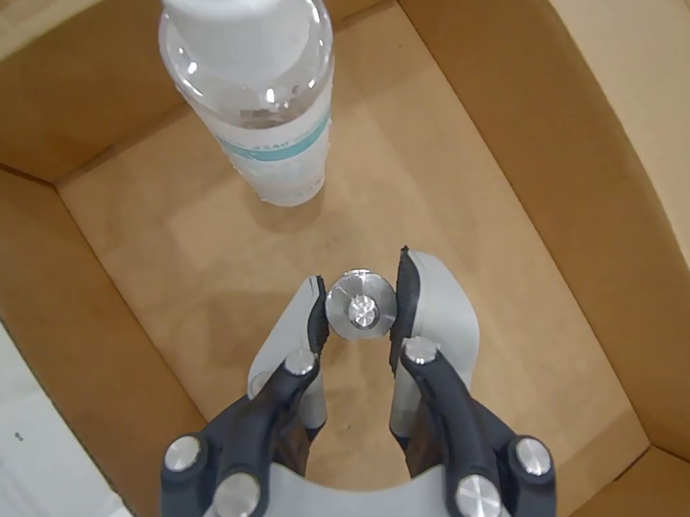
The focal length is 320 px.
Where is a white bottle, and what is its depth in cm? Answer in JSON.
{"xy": [244, 29], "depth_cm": 5.4}
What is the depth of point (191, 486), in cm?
6.4
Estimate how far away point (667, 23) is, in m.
0.154
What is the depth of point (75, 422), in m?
0.090
